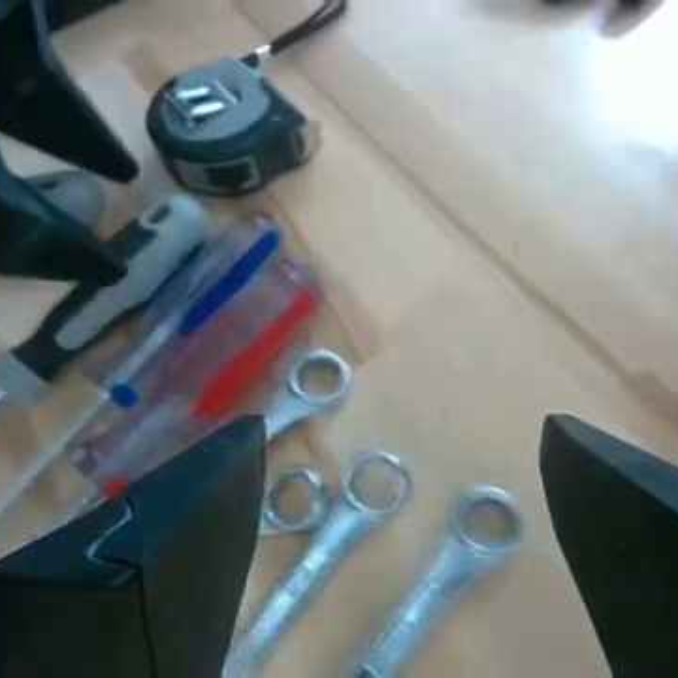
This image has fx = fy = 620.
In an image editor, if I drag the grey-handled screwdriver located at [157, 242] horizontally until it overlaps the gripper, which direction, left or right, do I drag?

right

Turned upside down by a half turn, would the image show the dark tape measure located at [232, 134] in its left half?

no

